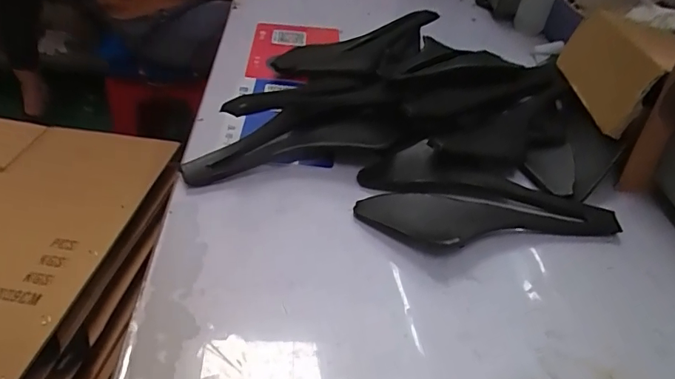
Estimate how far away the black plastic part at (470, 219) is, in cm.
42.5
